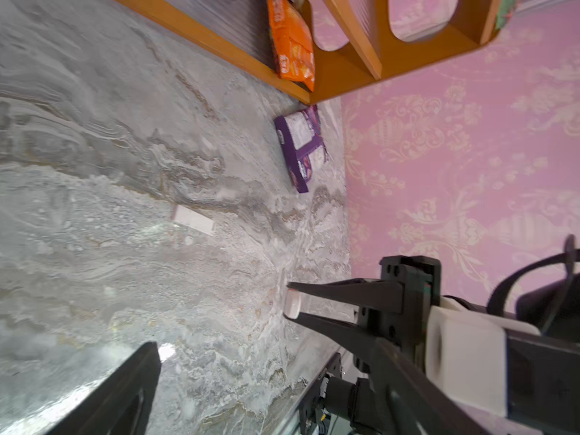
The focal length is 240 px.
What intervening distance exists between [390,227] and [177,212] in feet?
2.19

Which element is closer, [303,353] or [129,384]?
[129,384]

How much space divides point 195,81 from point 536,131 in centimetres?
74.3

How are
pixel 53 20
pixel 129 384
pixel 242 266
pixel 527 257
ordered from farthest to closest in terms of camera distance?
pixel 527 257, pixel 242 266, pixel 53 20, pixel 129 384

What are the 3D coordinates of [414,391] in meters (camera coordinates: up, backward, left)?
(-0.047, -0.075, -0.035)

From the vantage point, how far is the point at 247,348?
0.35 m

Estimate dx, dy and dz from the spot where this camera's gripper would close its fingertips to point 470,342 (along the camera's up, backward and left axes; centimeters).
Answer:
(-0.2, -2.0, -8.7)

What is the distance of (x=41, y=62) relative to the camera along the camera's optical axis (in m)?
0.16

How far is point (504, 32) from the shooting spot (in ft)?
2.04

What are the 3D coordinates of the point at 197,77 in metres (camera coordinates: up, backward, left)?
(0.161, -0.286, 0.115)

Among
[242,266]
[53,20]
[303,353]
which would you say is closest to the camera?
[53,20]

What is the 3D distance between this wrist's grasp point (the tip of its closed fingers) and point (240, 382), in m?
0.30

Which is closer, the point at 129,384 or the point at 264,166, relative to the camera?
the point at 129,384

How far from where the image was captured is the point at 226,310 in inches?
12.47

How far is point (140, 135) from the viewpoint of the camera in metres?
0.23

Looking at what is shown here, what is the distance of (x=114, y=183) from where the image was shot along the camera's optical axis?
0.20 m

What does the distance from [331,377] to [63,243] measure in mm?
556

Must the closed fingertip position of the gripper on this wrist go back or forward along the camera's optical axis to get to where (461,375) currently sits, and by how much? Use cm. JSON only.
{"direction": "forward", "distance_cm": 1.9}

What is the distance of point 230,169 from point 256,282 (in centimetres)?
16.4

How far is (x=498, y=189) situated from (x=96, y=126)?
807 millimetres

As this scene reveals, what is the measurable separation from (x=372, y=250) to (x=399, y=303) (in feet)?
2.10

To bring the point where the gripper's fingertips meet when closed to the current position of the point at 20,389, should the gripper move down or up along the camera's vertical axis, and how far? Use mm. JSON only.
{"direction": "down", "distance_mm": 60}

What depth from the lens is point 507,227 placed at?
643 millimetres

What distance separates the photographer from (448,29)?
0.38 meters

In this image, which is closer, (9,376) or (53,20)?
(9,376)

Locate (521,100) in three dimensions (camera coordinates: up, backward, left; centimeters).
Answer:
(25.4, -61.8, -52.9)

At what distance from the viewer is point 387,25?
1.360 feet
